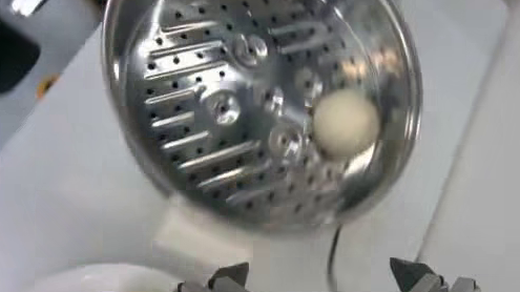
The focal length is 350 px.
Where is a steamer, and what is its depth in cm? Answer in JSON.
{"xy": [263, 95], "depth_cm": 37.4}
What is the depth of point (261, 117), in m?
0.371
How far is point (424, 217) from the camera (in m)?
0.608
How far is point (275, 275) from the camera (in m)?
0.507
